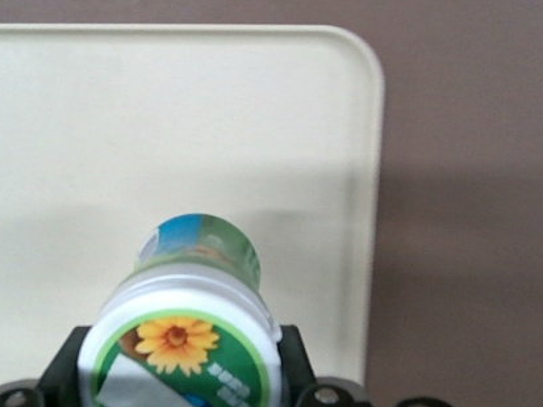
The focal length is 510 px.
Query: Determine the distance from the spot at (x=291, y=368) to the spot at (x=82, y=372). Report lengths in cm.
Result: Around 5 cm.
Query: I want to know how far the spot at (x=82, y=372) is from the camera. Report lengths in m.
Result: Around 0.12 m.
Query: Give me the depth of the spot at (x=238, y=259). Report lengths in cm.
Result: Around 18 cm.
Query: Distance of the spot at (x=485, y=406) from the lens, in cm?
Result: Around 34 cm.
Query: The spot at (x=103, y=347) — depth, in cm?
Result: Around 13 cm.
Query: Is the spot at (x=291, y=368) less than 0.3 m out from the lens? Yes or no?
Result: Yes.
